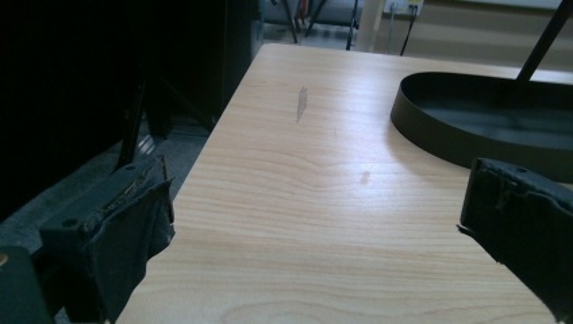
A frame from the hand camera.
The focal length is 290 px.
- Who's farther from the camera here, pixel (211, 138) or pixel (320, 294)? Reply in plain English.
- It's pixel (211, 138).
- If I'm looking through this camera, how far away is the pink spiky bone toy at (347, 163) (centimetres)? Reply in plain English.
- This photo doesn't show any pink spiky bone toy.
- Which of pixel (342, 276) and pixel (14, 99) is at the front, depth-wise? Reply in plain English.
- Pixel (342, 276).
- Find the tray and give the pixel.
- (475, 114)
